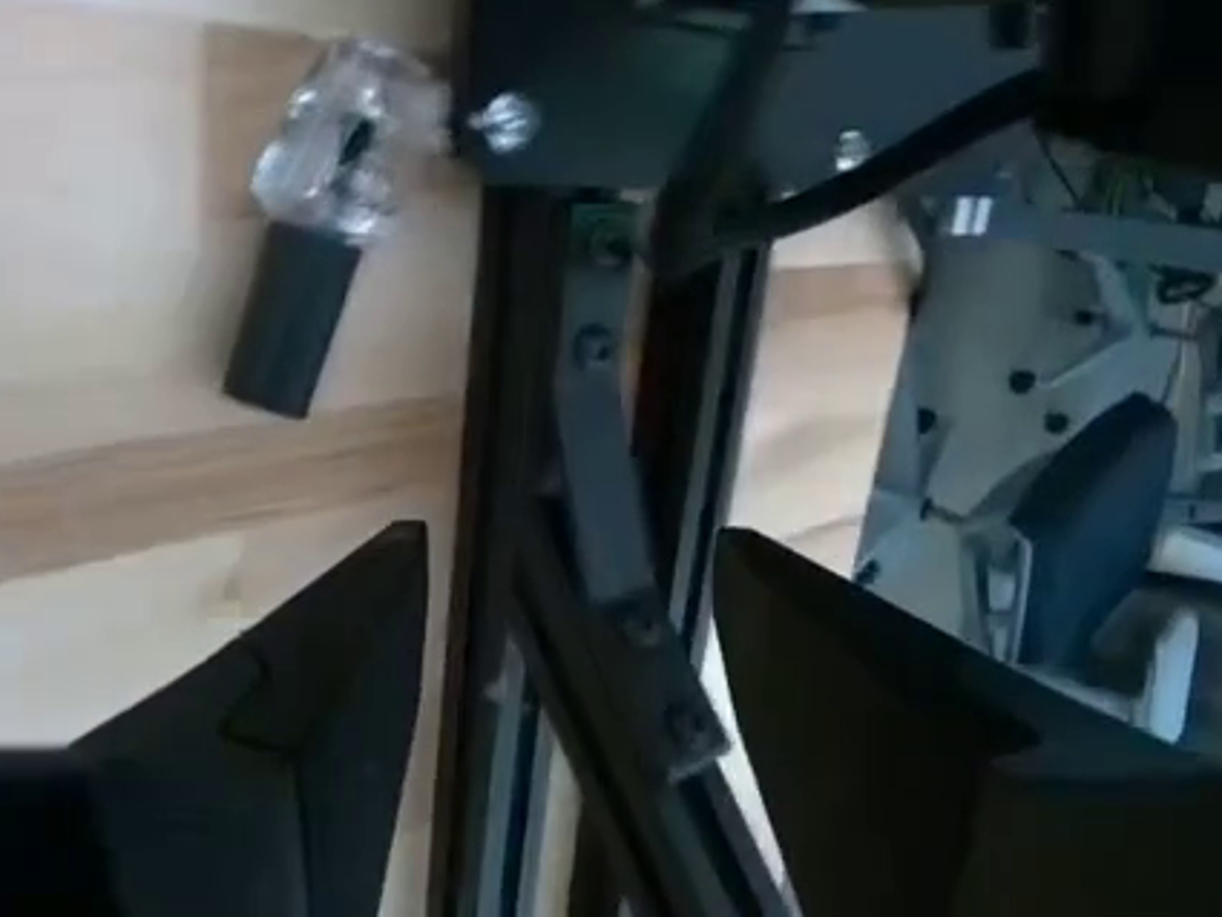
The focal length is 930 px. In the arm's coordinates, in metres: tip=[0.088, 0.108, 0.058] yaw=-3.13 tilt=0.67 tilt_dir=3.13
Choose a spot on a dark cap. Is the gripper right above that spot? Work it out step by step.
Dark cap: pixel (306, 225)
Going straight down, the gripper lands at: (306, 404)
Gap right in the picture ≈ 0.003 m
Gap up in the picture ≈ 0.029 m
Picture right, in the arm's axes = (cos(yaw), sin(yaw)) = (cos(-3.13), sin(-3.13)) = (-1.000, -0.012)
Picture up, in the arm's axes = (-sin(yaw), cos(yaw)) = (0.012, -1.000)
Move = gap right · picture right + gap up · picture up = 0.003 · (-1.000, -0.012) + 0.029 · (0.012, -1.000) = (-0.003, -0.029) m
Goal = tip + move = (0.088, 0.108) + (-0.003, -0.029) = (0.085, 0.079) m
Distance to move = √((-0.003)² + (-0.029)²) = 0.029 m
Lined up (within 0.02 m)? 0.029 ≥ 0.02, so no
